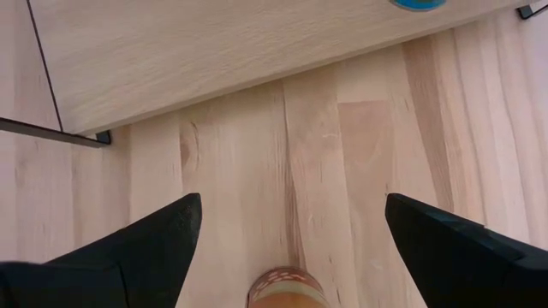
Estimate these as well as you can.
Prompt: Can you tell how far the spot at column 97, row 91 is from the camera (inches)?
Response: Approx. 7.7 in

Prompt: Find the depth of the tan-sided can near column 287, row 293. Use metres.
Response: Approx. 0.188 m

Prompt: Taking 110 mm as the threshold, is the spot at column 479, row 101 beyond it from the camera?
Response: Yes

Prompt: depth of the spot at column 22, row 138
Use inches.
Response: Approx. 9.2 in

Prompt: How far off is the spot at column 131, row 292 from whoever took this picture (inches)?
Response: Approx. 2.4 in

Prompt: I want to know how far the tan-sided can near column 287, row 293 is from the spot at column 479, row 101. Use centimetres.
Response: Approx. 23.7 cm

